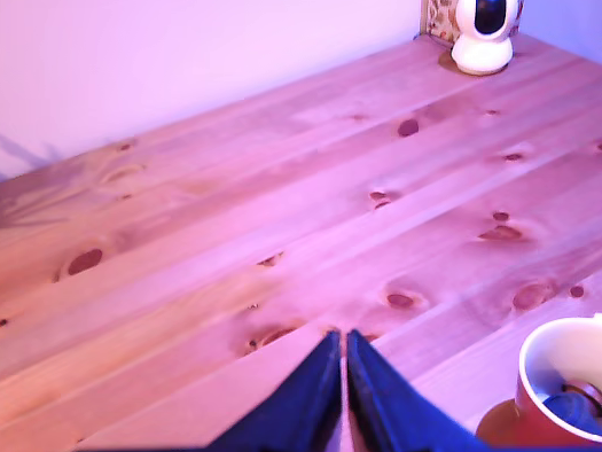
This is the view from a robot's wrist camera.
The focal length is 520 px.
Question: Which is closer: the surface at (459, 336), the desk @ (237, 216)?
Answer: surface at (459, 336)

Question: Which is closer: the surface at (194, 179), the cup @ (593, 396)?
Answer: cup @ (593, 396)

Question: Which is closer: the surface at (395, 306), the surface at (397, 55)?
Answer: surface at (395, 306)

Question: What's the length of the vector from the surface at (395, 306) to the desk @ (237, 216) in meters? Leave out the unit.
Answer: 0.21

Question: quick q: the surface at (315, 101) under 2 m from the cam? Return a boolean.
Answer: true

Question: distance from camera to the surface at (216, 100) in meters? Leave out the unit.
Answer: 0.72

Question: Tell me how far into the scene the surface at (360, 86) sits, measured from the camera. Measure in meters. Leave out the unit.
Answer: 0.74

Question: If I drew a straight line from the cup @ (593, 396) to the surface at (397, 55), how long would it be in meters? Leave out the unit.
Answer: 0.59

